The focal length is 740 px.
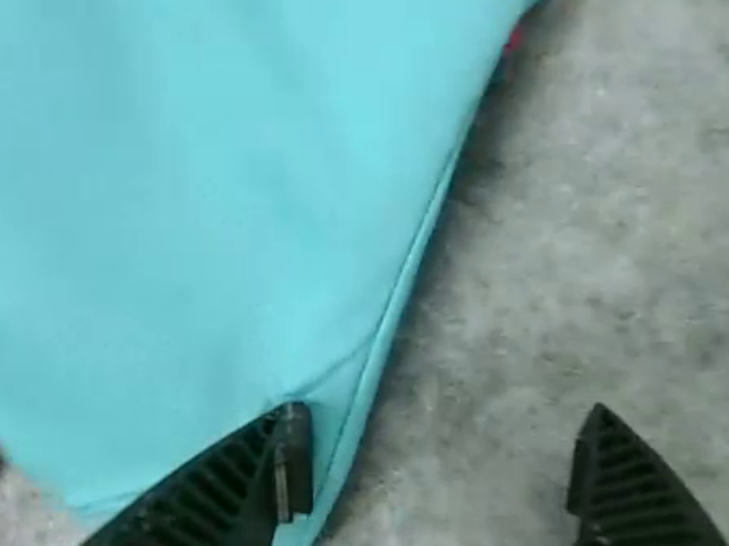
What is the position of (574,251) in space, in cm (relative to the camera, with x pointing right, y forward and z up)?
(4.2, 15.1, 0.4)

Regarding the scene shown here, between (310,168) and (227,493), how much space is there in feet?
0.210

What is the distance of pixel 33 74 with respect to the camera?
0.438 feet

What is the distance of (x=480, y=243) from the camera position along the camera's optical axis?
0.492 feet

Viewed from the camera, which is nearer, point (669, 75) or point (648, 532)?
point (648, 532)

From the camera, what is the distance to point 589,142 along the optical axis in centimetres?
15.0

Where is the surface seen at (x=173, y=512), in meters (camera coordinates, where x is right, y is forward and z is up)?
(-0.025, 0.097, -0.032)

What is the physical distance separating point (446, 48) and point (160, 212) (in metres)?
0.061

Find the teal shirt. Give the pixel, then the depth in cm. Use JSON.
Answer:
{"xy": [157, 124], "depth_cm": 13.9}

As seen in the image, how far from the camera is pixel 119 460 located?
14.9cm

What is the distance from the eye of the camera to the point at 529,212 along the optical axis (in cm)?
15.0

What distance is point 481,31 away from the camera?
0.452 ft

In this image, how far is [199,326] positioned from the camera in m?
0.145

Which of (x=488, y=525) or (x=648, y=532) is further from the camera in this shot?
(x=488, y=525)

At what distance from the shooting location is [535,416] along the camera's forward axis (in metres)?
0.152

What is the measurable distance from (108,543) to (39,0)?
0.313ft
